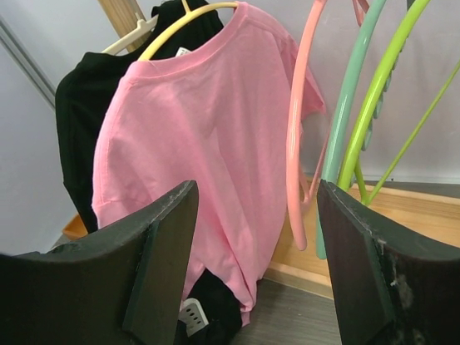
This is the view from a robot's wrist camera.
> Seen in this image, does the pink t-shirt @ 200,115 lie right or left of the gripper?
left
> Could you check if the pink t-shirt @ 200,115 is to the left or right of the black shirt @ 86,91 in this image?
right
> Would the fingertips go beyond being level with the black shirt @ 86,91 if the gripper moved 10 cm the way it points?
nope
